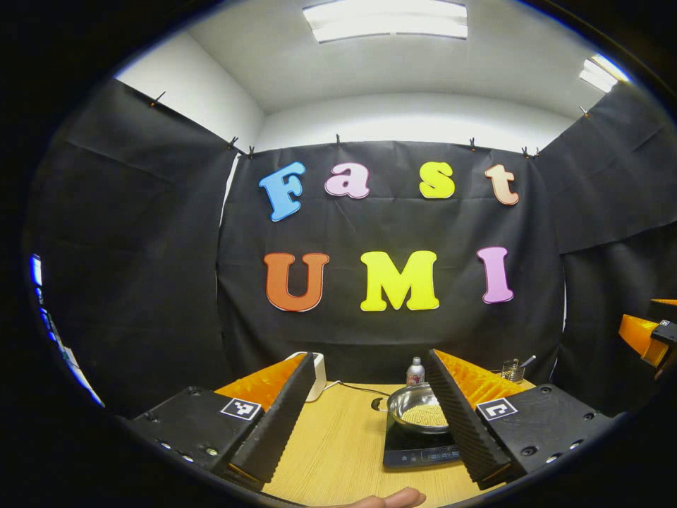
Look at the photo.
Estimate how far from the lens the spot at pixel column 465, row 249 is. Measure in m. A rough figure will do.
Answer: Roughly 0.90 m from the viewpoint.
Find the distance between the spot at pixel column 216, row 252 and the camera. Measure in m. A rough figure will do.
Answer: Close to 1.09 m.
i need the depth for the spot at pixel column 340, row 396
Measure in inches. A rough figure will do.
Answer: Close to 25 in.
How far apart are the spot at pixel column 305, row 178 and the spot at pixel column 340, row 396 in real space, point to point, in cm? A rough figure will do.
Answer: About 115 cm apart.
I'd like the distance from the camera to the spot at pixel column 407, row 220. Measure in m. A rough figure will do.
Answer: About 0.99 m.
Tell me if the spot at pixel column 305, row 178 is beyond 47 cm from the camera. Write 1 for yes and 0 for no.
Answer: 1
